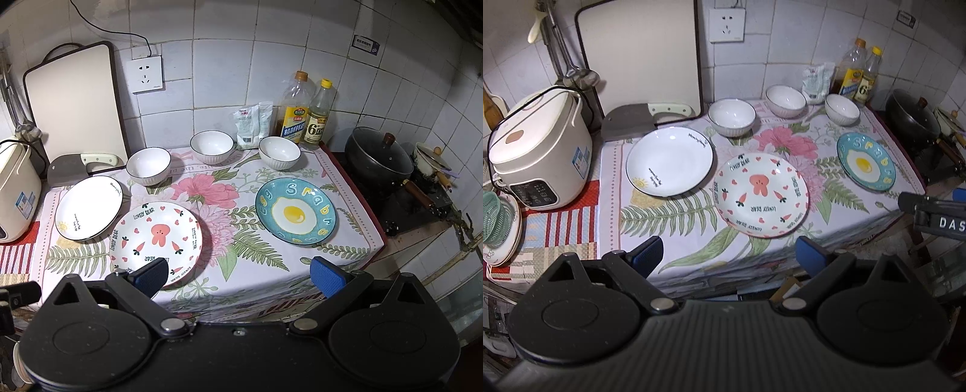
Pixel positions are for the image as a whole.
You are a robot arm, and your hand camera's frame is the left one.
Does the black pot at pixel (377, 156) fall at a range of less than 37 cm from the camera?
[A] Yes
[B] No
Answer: B
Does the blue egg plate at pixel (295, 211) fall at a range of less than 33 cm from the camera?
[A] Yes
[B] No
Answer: B
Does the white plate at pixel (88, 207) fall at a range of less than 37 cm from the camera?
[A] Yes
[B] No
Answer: B
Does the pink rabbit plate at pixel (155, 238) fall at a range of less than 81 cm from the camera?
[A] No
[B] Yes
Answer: B
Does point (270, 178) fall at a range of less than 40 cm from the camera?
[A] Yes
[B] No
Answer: B
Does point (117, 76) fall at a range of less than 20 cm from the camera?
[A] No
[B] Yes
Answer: A
